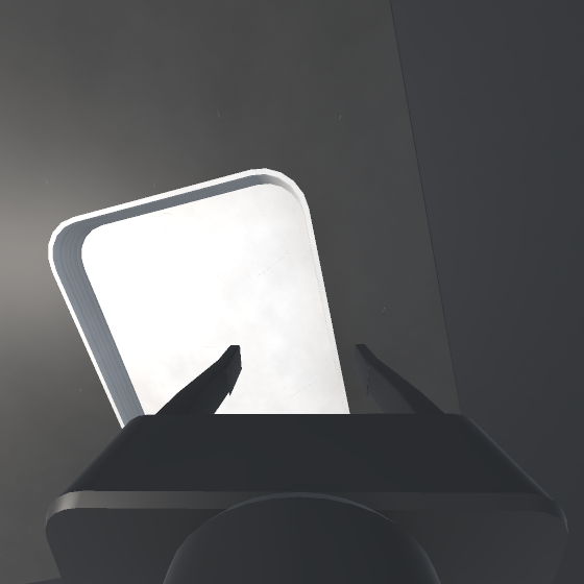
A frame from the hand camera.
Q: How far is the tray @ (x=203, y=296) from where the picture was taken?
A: I'd estimate 200 mm.
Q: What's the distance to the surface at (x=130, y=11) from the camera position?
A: About 160 mm from the camera.
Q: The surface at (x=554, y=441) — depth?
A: 914 mm.
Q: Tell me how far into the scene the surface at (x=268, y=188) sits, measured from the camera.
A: About 178 mm.
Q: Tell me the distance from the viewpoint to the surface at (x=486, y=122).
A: Estimated at 688 mm.
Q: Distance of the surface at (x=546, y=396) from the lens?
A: I'd say 873 mm.
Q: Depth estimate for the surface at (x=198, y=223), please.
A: Somewhere near 186 mm.
